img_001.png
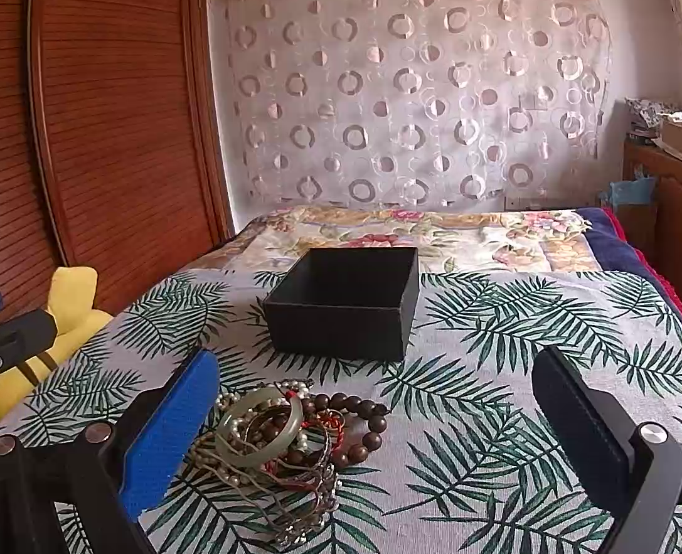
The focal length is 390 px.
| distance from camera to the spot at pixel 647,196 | 1.40 m. |
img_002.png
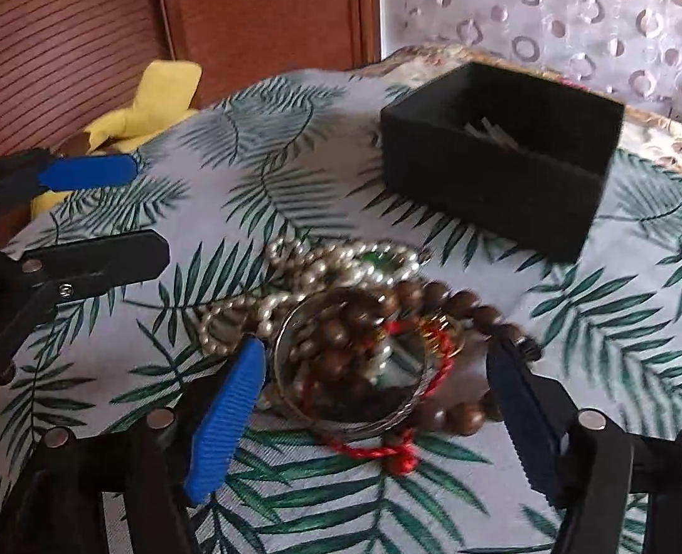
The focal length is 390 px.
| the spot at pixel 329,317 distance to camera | 0.16 m. |
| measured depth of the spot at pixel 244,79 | 0.95 m. |
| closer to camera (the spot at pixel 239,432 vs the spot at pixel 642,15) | The spot at pixel 239,432. |
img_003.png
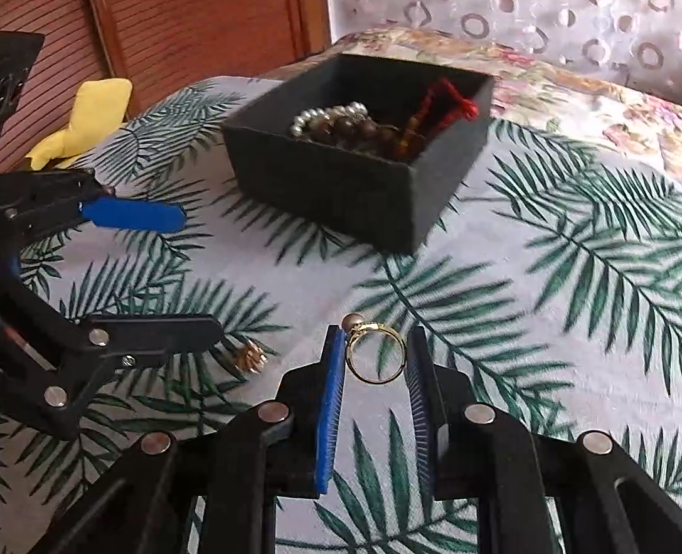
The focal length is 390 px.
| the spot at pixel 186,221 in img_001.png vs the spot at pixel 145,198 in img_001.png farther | The spot at pixel 186,221 in img_001.png. |
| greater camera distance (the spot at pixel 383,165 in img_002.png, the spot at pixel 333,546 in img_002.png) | The spot at pixel 383,165 in img_002.png. |
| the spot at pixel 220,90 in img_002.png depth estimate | 0.90 m. |
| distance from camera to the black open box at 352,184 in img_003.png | 0.18 m. |
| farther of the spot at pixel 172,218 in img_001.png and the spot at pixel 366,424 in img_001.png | The spot at pixel 172,218 in img_001.png. |
